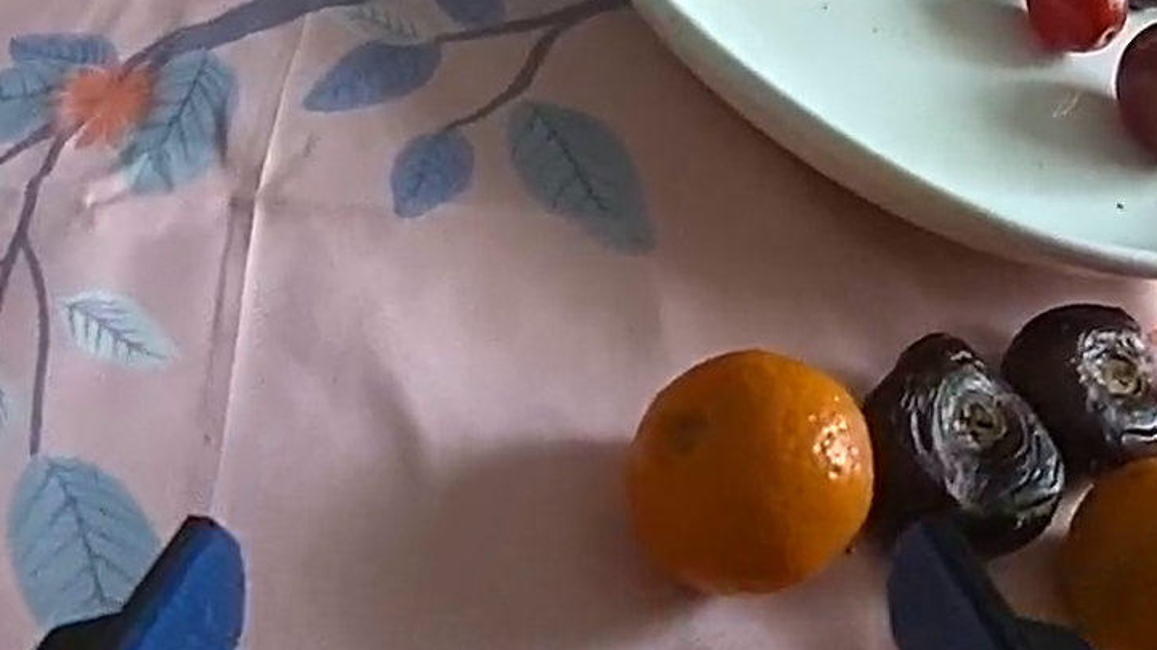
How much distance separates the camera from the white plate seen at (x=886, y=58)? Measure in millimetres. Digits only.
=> 243
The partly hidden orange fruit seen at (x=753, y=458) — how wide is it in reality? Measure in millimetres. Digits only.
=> 39
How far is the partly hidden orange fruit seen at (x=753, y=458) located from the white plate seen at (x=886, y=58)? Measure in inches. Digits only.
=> 5.5
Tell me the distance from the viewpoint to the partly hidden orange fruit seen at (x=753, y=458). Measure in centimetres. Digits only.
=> 14.4
